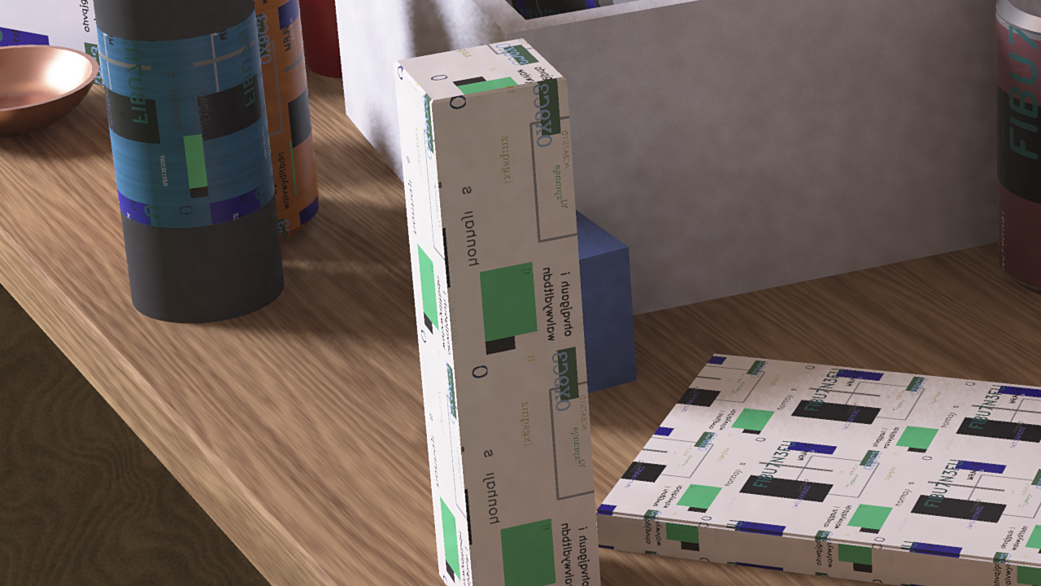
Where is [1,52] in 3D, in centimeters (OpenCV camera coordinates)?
(-23.8, -11.0, 149.5)

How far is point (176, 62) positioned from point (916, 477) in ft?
1.075

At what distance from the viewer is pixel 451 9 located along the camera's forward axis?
1.238 m

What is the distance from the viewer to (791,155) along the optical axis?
1.226 meters

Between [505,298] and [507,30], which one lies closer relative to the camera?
[505,298]

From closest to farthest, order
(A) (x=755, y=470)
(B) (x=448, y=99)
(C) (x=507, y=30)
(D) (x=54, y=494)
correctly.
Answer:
1. (B) (x=448, y=99)
2. (A) (x=755, y=470)
3. (C) (x=507, y=30)
4. (D) (x=54, y=494)

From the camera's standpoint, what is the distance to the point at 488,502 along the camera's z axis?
1004mm

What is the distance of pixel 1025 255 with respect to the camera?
1215 millimetres

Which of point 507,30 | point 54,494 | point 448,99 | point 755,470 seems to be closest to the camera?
point 448,99

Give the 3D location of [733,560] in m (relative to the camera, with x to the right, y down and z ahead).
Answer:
(0.068, 0.086, 1.048)

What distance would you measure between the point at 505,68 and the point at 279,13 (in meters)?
0.327

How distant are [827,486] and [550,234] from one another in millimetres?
150

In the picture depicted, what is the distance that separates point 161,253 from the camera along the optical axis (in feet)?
4.075

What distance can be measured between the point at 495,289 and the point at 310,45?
0.534m

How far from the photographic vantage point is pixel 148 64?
120.9 centimetres

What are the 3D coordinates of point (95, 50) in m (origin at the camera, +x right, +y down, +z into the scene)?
(-0.195, -0.111, 1.496)

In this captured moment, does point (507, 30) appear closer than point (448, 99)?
No

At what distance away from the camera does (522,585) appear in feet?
3.345

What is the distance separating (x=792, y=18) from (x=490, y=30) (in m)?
0.112

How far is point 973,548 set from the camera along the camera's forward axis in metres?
1.020

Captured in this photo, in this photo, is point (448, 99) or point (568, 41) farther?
point (568, 41)

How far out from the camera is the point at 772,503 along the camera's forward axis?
1056 mm

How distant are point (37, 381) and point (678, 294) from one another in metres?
0.715
